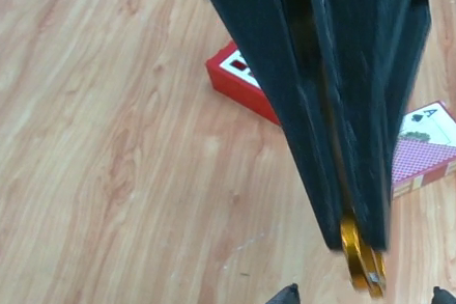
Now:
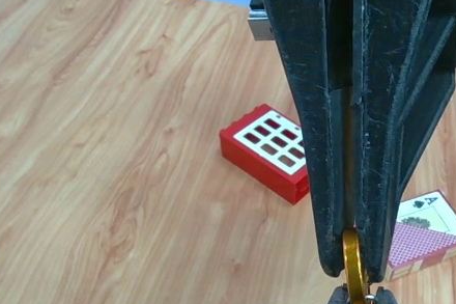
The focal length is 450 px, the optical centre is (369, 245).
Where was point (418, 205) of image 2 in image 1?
[416, 119]
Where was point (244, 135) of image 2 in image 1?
[230, 63]
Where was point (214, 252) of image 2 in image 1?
[212, 186]
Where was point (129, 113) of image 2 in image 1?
[116, 54]
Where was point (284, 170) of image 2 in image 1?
hidden
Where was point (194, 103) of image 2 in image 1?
[180, 36]
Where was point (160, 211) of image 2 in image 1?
[156, 150]
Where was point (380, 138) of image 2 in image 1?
moved
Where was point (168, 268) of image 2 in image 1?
[169, 205]
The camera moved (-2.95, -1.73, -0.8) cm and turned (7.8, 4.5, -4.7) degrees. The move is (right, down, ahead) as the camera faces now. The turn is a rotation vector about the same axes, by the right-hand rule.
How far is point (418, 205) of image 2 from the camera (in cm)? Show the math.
Match in image 1: (416, 119)
Lens distortion: small
Corrected for the turn = (416, 119) rotated by (-7.8, -4.5, 4.7) degrees = (387, 186)
Parallax in x = 387 - 418 = -31 px
Pixels from centre = 387 - 369 = 18 px
Depth = (focal length * move right - pixels from centre * move ahead) / parallax = (450 * (-2.95) - 18 * (-0.8)) / (-31) = (-1327.5 - (-14.4)) / (-31) = -1313.1 / (-31) = 42.4 cm
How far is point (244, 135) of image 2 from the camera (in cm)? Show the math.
Match in image 1: (230, 63)
Lens distortion: small
Corrected for the turn = (230, 63) rotated by (-7.8, -4.5, 4.7) degrees = (210, 115)
Parallax in x = 210 - 244 = -34 px
Pixels from centre = 210 - 369 = -159 px
Depth = (focal length * move right - pixels from centre * move ahead) / parallax = (450 * (-2.95) - (-159) * (-0.8)) / (-34) = (-1327.5 - 127.2) / (-34) = -1454.7 / (-34) = 42.8 cm
